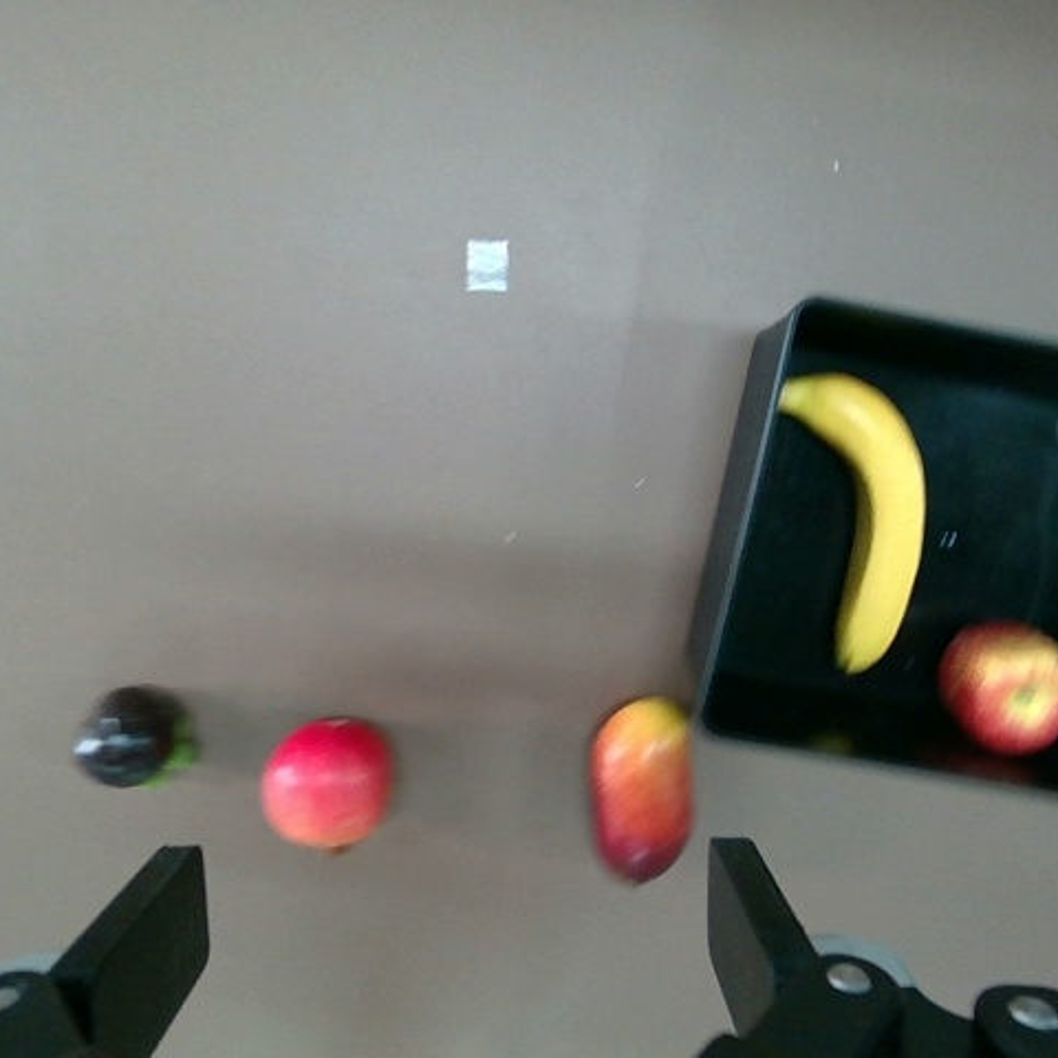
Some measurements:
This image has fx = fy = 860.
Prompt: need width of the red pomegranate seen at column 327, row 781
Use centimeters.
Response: Close to 8.1 centimeters.

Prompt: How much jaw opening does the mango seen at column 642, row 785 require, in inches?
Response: Something like 2.6 inches.

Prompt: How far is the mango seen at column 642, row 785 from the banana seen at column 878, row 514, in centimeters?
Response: Approximately 21.9 centimeters.

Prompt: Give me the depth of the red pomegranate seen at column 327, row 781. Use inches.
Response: I'd estimate 20.2 inches.

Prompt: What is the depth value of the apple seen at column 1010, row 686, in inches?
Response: 19.8 inches, roughly.

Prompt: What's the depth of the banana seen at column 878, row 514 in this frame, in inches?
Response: I'd estimate 20.2 inches.

